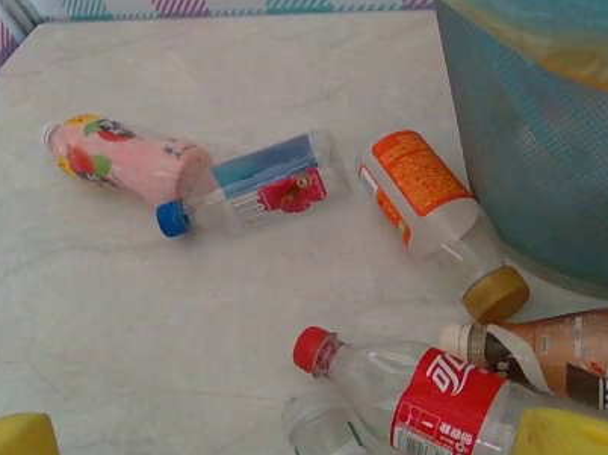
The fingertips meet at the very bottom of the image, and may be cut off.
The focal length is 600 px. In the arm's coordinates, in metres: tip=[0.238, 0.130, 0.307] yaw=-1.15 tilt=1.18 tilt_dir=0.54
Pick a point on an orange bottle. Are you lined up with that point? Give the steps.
Orange bottle: pixel (410, 189)
Where the gripper would land if it went straight down: below the picture
Offset right in the picture ≈ 0.029 m
Offset up in the picture ≈ 0.251 m
Picture right, in the arm's axes = (cos(yaw), sin(yaw)) = (cos(-1.15), sin(-1.15)) = (0.408, -0.913)
Picture up, in the arm's axes = (-sin(yaw), cos(yaw)) = (0.913, 0.408)
Move = offset right · picture right + offset up · picture up = 0.029 · (0.408, -0.913) + 0.251 · (0.913, 0.408) = (0.241, 0.076) m
New position = tip + move = (0.238, 0.130) + (0.241, 0.076) = (0.479, 0.206) m
Distance to move = √(0.241² + 0.076²) = 0.253 m
Lined up (within 0.02 m)? 0.253 ≥ 0.02, so no
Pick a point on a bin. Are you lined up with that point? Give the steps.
Bin: pixel (599, 156)
Where the gripper would land if it went straight down: below the picture
Offset right in the picture ≈ 0.119 m
Offset up in the picture ≈ 0.173 m
Picture right, in the arm's axes = (cos(yaw), sin(yaw)) = (cos(-1.15), sin(-1.15)) = (0.408, -0.913)
Picture up, in the arm's axes = (-sin(yaw), cos(yaw)) = (0.913, 0.408)
Move = offset right · picture right + offset up · picture up = 0.119 · (0.408, -0.913) + 0.173 · (0.913, 0.408) = (0.207, -0.038) m
New position = tip + move = (0.238, 0.130) + (0.207, -0.038) = (0.445, 0.092) m
Distance to move = √(0.207² + (-0.038)²) = 0.210 m
Lined up (within 0.02 m)? 0.210 ≥ 0.02, so no
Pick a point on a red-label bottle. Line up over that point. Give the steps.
Red-label bottle: pixel (439, 405)
Where the gripper would land if it went straight down: below the picture
Offset right in the picture ≈ 0.021 m
Offset up in the picture ≈ 0.096 m
Picture right, in the arm's axes = (cos(yaw), sin(yaw)) = (cos(-1.15), sin(-1.15)) = (0.408, -0.913)
Picture up, in the arm's axes = (-sin(yaw), cos(yaw)) = (0.913, 0.408)
Move = offset right · picture right + offset up · picture up = 0.021 · (0.408, -0.913) + 0.096 · (0.913, 0.408) = (0.096, 0.020) m
New position = tip + move = (0.238, 0.130) + (0.096, 0.020) = (0.334, 0.150) m
Distance to move = √(0.096² + 0.020²) = 0.098 m
Already lined up (within 0.02 m)? 0.098 ≥ 0.02, so no
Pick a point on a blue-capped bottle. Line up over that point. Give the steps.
Blue-capped bottle: pixel (266, 183)
Where the gripper would land if it went straight down: below the picture
Offset right in the picture ≈ -0.079 m
Offset up in the picture ≈ 0.295 m
Picture right, in the arm's axes = (cos(yaw), sin(yaw)) = (cos(-1.15), sin(-1.15)) = (0.408, -0.913)
Picture up, in the arm's axes = (-sin(yaw), cos(yaw)) = (0.913, 0.408)
Move = offset right · picture right + offset up · picture up = -0.079 · (0.408, -0.913) + 0.295 · (0.913, 0.408) = (0.237, 0.192) m
New position = tip + move = (0.238, 0.130) + (0.237, 0.192) = (0.475, 0.322) m
Distance to move = √(0.237² + 0.192²) = 0.305 m
Already lined up (within 0.02 m)? 0.305 ≥ 0.02, so no
